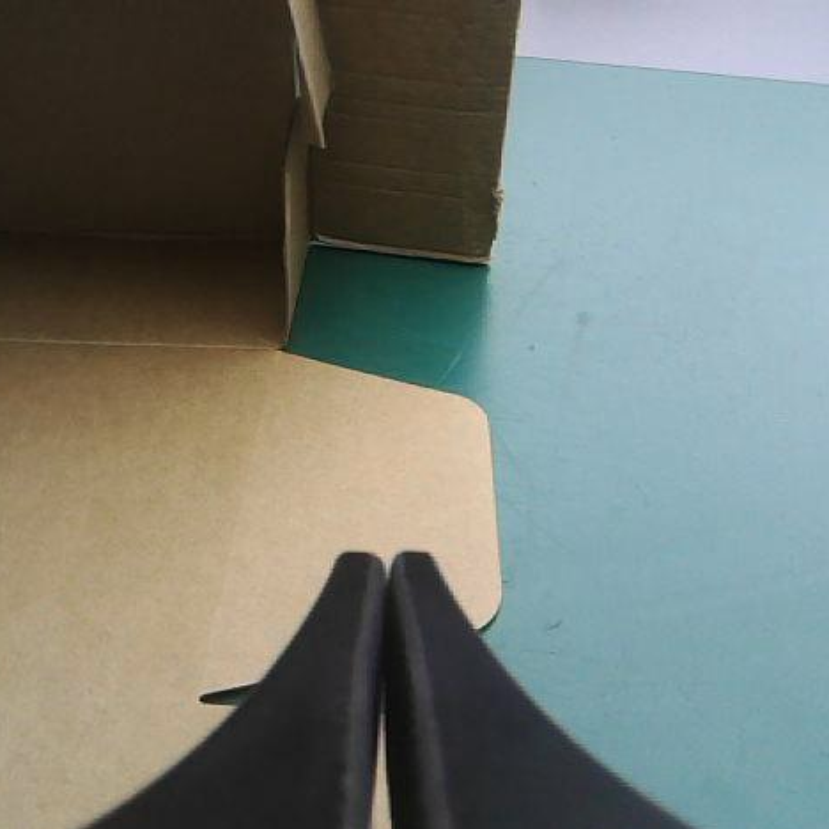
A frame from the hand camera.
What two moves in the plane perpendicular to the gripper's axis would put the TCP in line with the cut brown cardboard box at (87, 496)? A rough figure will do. Left by 11 cm / down by 9 cm.
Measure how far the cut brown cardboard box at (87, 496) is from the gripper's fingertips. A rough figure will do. Approximately 25 cm.
